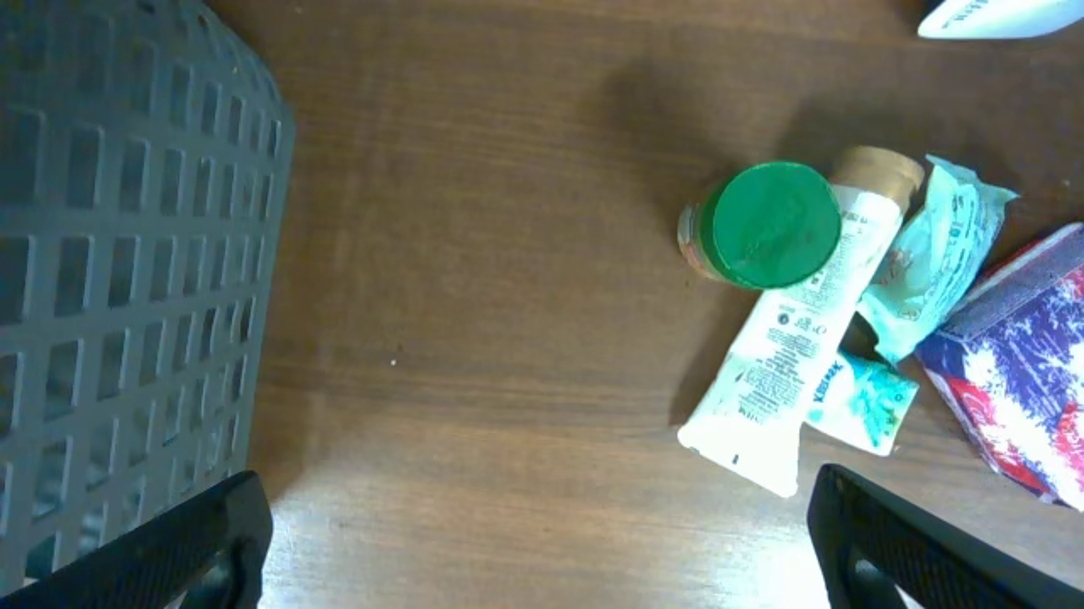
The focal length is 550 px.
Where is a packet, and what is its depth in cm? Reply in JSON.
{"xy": [939, 251], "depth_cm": 31.2}
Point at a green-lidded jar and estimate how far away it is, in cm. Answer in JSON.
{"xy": [757, 235], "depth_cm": 27.8}
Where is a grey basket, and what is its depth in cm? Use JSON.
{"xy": [148, 124], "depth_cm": 20.3}
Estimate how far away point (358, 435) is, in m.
0.38
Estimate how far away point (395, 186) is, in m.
0.36
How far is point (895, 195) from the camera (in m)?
0.31
